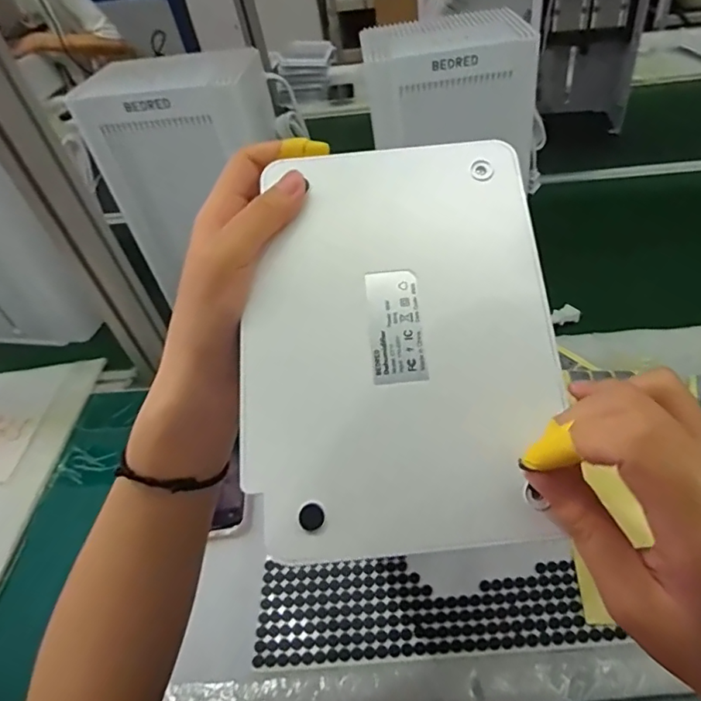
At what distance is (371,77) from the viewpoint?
1.733 ft

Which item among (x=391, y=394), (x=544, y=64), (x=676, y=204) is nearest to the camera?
(x=391, y=394)

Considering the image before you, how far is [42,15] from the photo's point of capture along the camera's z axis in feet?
5.291

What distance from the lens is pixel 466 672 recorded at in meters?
0.444

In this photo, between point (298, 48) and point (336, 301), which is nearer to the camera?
point (336, 301)

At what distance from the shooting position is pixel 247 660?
0.478 m

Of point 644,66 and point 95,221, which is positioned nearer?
point 95,221

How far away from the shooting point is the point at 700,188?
833 mm

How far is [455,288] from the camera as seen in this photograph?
0.776 ft

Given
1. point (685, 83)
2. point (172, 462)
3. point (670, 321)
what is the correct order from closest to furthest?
point (172, 462) → point (670, 321) → point (685, 83)

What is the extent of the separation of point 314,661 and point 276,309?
0.370 meters

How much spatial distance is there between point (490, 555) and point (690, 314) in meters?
0.417

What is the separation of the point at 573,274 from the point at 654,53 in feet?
3.215

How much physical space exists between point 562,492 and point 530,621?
0.334 metres

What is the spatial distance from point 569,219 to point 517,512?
698 mm

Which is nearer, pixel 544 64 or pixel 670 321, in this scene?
pixel 670 321

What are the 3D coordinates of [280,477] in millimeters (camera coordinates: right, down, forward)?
(-29, 53, 224)

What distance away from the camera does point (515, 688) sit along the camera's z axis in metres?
0.432

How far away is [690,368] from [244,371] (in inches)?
22.80

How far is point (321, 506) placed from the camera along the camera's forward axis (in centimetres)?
21.7

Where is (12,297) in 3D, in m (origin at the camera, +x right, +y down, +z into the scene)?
(-0.502, -0.082, 0.805)

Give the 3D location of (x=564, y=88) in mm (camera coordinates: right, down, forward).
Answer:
(502, -614, 1115)

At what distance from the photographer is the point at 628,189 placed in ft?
2.803
